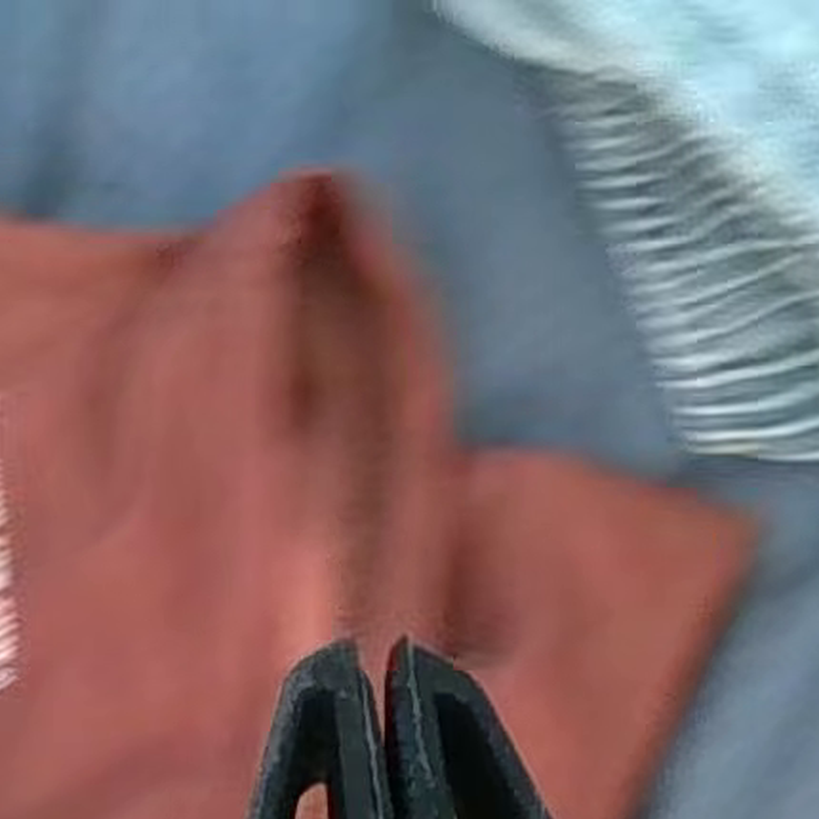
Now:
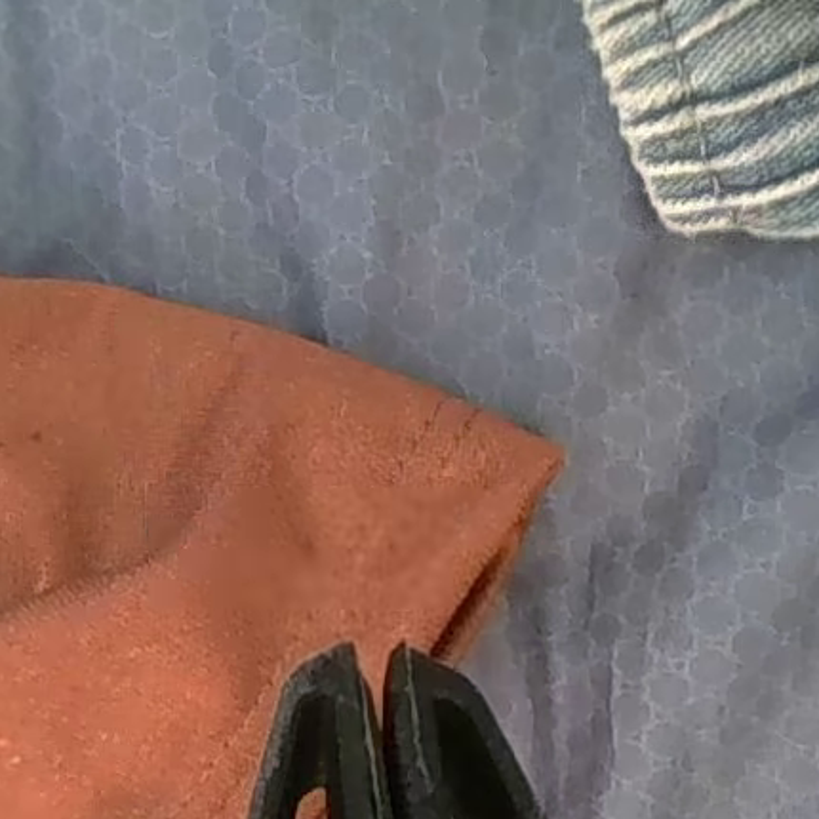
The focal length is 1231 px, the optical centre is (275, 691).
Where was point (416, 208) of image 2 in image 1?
[509, 426]
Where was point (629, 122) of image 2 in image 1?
[671, 378]
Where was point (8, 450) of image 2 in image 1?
[194, 586]
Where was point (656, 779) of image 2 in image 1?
out of view
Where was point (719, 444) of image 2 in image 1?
[731, 603]
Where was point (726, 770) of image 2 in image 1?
out of view
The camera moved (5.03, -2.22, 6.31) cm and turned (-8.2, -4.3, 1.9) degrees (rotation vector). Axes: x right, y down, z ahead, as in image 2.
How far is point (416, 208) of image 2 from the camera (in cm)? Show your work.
Match in image 1: (509, 426)
Lens distortion: small
Corrected for the turn = (509, 426) rotated by (8.2, 4.3, -1.9) degrees = (606, 218)
Disparity in x = 606 - 416 = 190 px
Pixels from centre = 606 - 275 = 331 px
Depth = (focal length * move right - pixels from centre * move ahead) / disparity = (1231 * 5.03 - 331 * 6.31) / 190 = (6191.93 - 2088.61) / 190 = 4103.32 / 190 = 21.6 cm
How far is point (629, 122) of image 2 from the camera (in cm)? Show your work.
Match in image 1: (671, 378)
Lens distortion: small
Corrected for the turn = (671, 378) rotated by (8.2, 4.3, -1.9) degrees = (784, 154)
Disparity in x = 784 - 629 = 155 px
Pixels from centre = 784 - 275 = 509 px
Depth = (focal length * move right - pixels from centre * move ahead) / disparity = (1231 * 5.03 - 509 * 6.31) / 155 = (6191.93 - 3211.79) / 155 = 2980.14 / 155 = 19.2 cm
